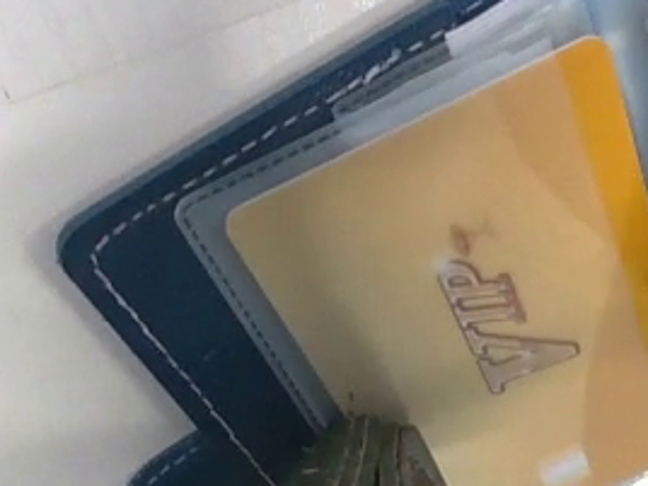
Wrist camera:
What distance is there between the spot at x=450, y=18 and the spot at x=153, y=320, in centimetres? I'd say 5.7 cm.
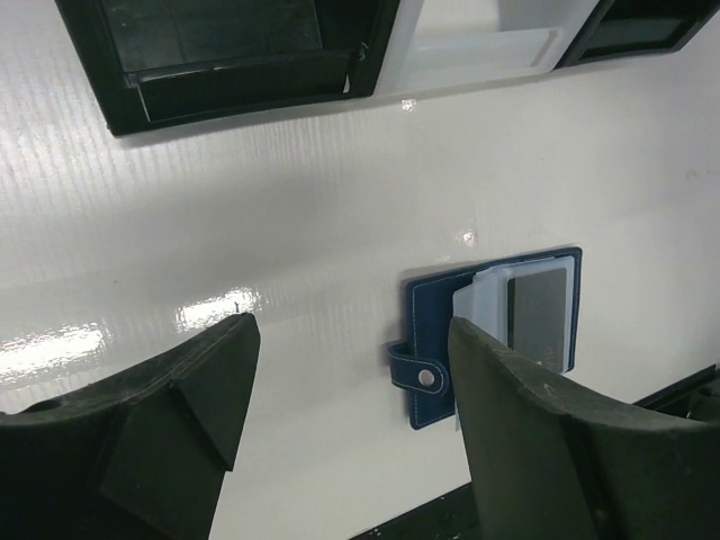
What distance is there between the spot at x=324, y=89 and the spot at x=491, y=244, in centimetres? I'd say 16.3 cm.
